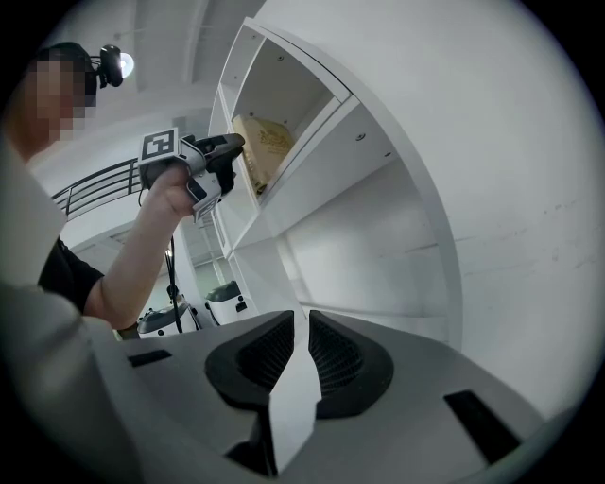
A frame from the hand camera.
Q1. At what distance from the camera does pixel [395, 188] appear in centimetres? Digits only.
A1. 31.6

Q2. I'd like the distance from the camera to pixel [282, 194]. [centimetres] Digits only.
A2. 26.8

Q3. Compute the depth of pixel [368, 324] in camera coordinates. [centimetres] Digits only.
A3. 7.8

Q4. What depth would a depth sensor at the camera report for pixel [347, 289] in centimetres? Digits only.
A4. 54.6

